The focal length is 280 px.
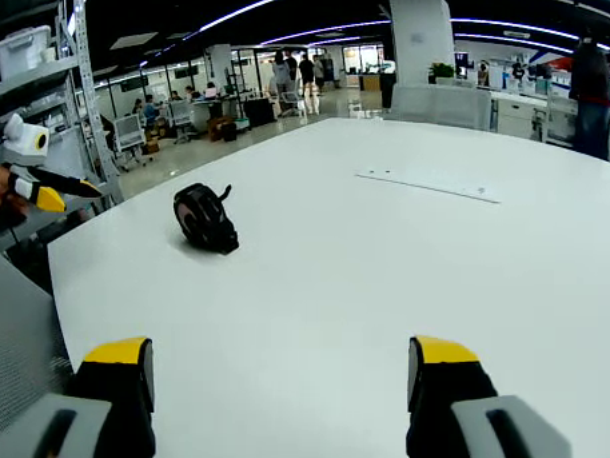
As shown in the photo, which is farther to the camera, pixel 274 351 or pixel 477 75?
pixel 477 75

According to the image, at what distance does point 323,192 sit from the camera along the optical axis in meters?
0.509

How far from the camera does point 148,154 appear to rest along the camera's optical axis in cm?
419.7

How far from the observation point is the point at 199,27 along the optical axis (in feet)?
13.870

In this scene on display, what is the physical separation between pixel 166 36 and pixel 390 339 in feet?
20.119

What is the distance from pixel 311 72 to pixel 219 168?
4.948 metres

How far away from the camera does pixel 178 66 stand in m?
4.898

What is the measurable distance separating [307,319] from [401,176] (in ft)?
1.262

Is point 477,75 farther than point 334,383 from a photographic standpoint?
Yes

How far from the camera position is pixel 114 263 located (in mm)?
368

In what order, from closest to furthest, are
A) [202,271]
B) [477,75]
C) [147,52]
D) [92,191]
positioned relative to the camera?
[202,271] → [92,191] → [477,75] → [147,52]

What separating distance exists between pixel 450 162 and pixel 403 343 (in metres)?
0.510

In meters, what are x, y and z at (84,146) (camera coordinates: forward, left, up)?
(0.927, 0.968, 0.351)

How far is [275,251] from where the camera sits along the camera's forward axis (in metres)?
0.367

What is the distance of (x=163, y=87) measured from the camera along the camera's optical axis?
16.112 ft

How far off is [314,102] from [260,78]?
1248mm

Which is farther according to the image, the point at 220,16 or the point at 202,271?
the point at 220,16

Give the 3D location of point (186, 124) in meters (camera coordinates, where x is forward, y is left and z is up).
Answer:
(4.793, 2.260, 1.979)

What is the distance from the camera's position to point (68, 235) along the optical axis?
0.471 m

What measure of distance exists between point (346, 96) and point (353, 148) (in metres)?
4.845

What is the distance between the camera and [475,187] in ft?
1.525

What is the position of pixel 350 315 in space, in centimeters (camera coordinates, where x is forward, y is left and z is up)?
(26.2, -4.4, -8.4)

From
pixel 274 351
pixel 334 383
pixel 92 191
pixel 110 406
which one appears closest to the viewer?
pixel 110 406
